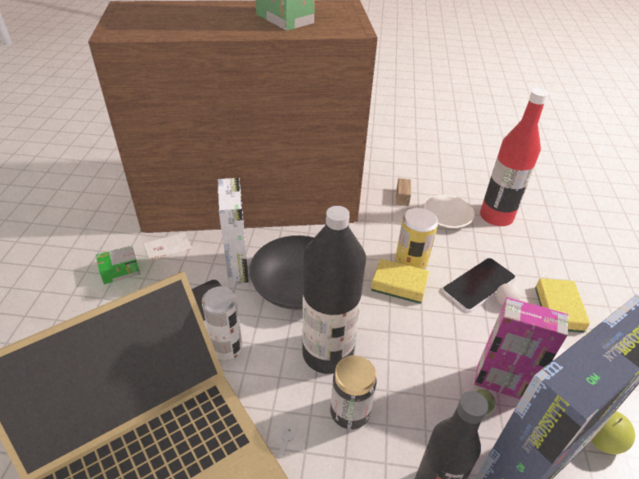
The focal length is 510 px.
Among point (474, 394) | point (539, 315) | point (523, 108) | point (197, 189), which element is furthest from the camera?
point (523, 108)

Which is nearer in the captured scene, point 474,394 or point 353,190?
point 474,394

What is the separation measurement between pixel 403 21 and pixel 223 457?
70.08 inches

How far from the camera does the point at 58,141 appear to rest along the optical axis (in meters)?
1.323

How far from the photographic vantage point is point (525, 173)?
1038 millimetres

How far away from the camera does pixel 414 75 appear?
1.662 metres

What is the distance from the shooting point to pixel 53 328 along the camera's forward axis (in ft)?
2.294

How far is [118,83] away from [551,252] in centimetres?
89.7

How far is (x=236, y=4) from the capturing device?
0.946 meters

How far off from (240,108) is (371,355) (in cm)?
48.8

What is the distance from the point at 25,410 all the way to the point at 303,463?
0.386 meters

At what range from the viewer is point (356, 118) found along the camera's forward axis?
0.949 meters

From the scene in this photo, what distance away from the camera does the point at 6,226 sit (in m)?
1.084

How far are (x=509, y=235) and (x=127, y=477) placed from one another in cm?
85.5

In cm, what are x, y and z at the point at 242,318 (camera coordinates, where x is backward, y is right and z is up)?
(-92.8, -13.9, -14.2)

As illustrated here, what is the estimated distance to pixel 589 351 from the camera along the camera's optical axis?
0.540 meters

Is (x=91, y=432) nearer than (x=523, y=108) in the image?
Yes

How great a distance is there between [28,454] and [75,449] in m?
0.059

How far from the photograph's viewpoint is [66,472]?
0.710 meters

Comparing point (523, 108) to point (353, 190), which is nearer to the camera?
point (353, 190)

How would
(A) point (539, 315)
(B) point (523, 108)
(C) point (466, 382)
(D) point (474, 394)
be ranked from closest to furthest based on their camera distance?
(D) point (474, 394) → (A) point (539, 315) → (C) point (466, 382) → (B) point (523, 108)

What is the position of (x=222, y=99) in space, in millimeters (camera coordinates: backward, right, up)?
(-894, -168, 244)

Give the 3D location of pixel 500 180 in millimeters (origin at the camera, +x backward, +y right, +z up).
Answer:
(-1065, 374, 123)
